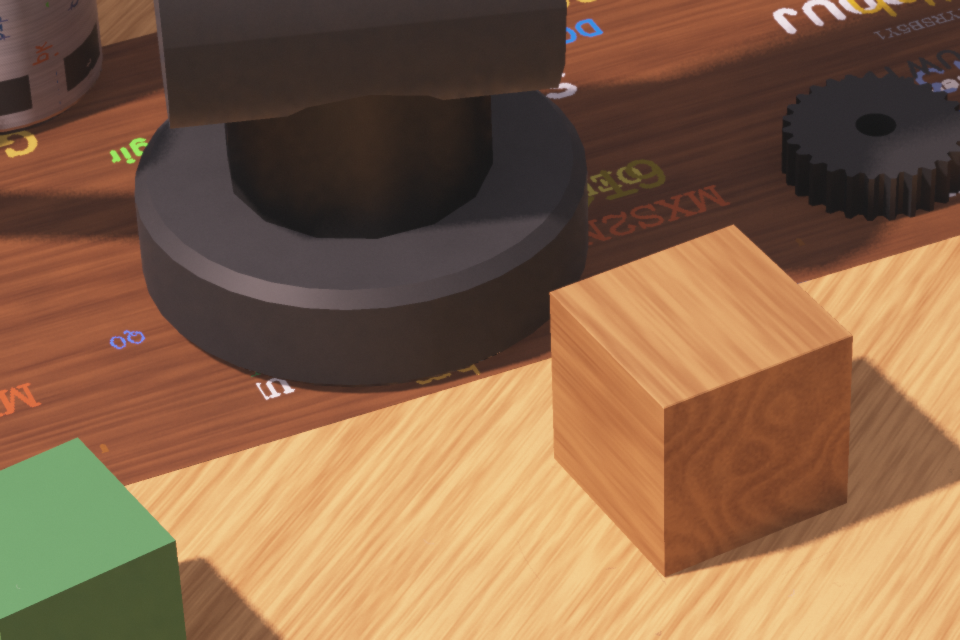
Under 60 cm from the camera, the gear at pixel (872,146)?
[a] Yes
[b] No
b
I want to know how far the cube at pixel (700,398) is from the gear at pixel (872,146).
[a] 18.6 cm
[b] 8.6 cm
a
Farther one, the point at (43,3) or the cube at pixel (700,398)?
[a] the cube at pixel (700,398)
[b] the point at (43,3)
b
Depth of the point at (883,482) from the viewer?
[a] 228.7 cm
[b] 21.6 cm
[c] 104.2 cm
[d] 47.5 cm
c
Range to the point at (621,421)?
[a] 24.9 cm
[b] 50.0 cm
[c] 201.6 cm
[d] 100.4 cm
d
